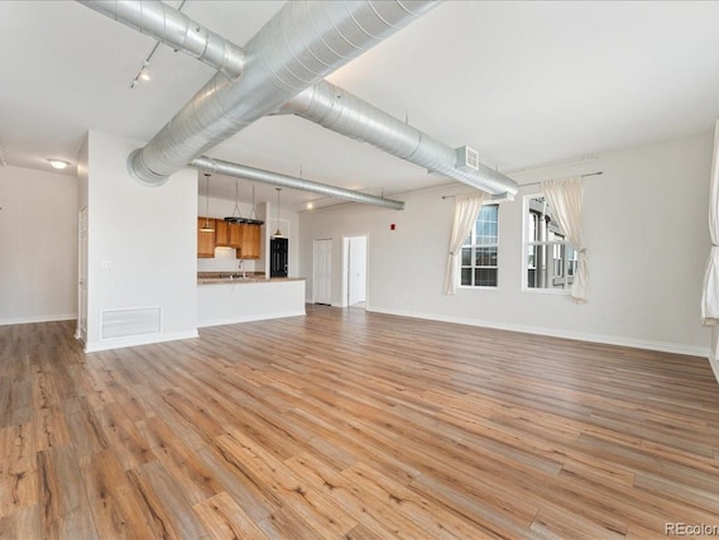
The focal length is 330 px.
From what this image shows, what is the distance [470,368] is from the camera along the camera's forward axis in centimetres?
398

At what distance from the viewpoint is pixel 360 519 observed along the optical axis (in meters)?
1.57

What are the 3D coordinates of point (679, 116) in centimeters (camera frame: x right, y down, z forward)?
(375, -180, 410)

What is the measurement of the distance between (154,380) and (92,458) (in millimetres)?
1457

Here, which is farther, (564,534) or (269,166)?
(269,166)

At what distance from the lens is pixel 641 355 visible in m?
4.69

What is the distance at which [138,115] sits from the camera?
3.91 metres

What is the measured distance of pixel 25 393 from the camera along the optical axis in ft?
9.47

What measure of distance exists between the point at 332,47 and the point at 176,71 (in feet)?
6.58

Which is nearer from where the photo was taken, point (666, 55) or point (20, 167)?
point (666, 55)

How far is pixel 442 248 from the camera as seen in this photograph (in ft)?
24.3

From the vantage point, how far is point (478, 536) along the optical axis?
151 centimetres

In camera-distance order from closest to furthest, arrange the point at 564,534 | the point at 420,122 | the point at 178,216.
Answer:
the point at 564,534, the point at 420,122, the point at 178,216

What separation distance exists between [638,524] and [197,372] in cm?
368

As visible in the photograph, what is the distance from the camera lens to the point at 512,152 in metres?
5.29

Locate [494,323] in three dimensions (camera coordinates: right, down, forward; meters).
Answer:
(2.62, 1.03, 6.60)

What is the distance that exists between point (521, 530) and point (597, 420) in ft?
5.32

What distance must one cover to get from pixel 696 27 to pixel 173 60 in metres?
4.12

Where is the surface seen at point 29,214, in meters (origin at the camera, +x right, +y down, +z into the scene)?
(-6.46, -1.09, 6.16)

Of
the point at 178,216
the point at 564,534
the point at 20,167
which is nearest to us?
the point at 564,534

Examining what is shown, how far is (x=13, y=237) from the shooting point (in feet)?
19.7

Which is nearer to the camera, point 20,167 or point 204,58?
point 204,58

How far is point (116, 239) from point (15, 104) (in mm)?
1797
